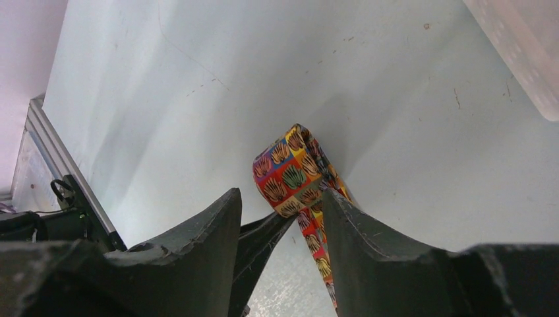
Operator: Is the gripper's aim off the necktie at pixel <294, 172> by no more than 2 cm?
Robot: No
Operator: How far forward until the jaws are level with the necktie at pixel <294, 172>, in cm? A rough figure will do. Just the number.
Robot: 5
